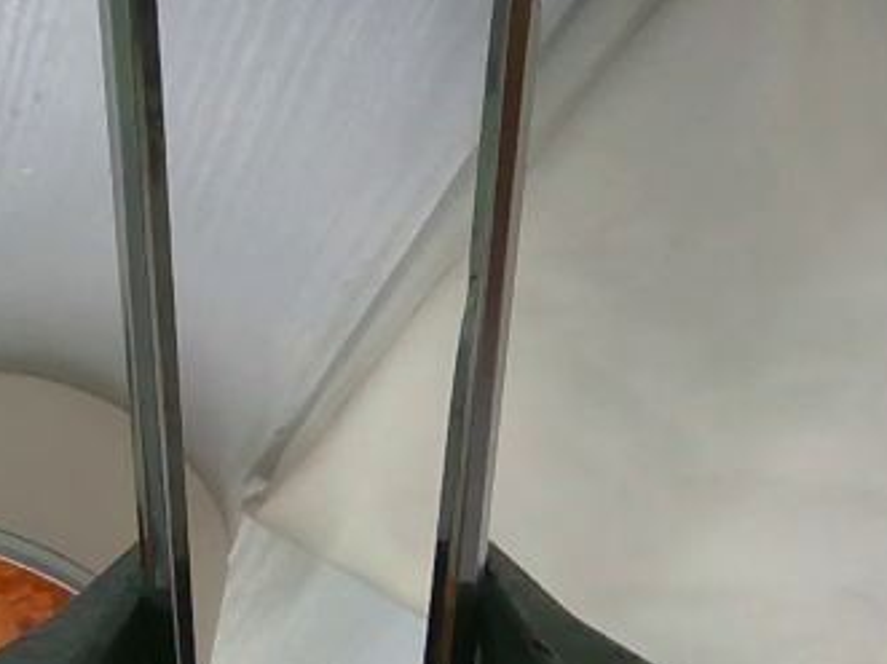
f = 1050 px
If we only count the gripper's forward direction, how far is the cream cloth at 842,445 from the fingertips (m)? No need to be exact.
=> 0.07 m
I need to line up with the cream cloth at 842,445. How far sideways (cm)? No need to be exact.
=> right: 12 cm
